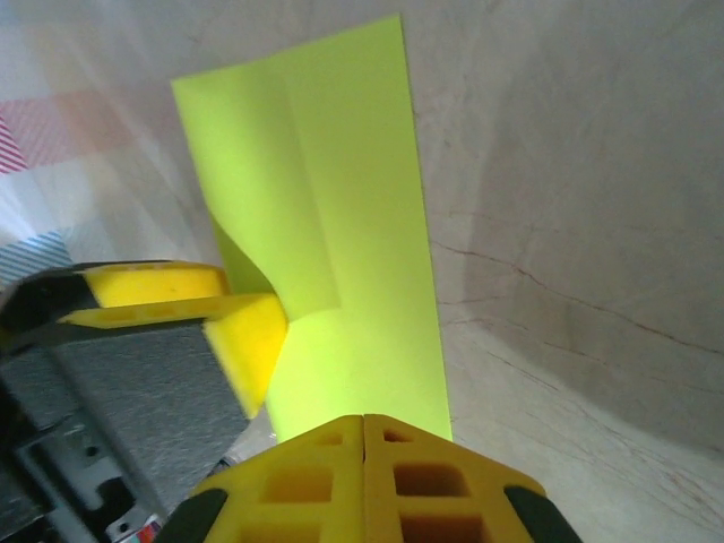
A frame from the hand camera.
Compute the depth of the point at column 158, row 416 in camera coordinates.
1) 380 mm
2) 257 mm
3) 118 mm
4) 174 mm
3
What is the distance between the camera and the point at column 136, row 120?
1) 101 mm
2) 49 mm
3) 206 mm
3
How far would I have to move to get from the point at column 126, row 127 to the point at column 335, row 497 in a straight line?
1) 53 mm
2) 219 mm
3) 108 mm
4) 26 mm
2
